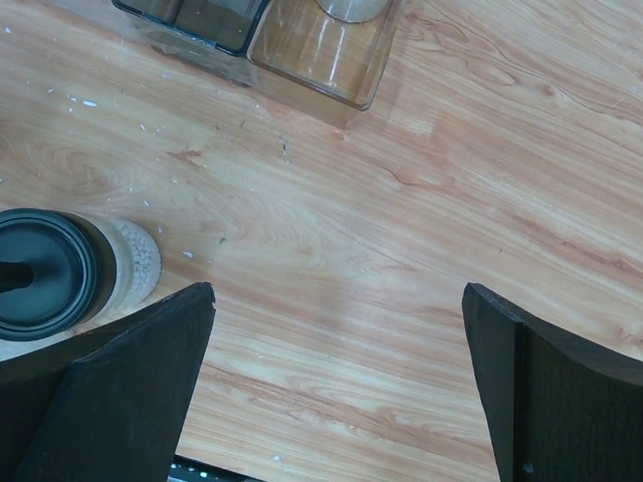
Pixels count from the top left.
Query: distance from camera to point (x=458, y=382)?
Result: That's 33.6 centimeters.
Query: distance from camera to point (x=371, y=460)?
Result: That's 33.0 centimeters.
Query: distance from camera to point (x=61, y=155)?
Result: That's 31.2 centimeters.
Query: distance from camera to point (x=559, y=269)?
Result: That's 34.5 centimeters.
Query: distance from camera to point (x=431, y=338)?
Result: That's 33.5 centimeters.
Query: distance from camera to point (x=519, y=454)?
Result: That's 9.6 centimeters.
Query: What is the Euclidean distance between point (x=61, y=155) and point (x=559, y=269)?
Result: Roughly 38.8 centimeters in a straight line.
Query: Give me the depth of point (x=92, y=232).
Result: Maybe 21.9 centimeters.
